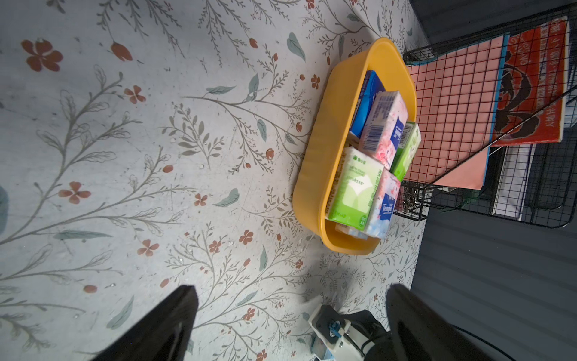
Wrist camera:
required lateral move for the yellow-orange storage box at <315, 175>:
right
TCP to the yellow-orange storage box at <315, 175> along tool axis:
0.14 metres
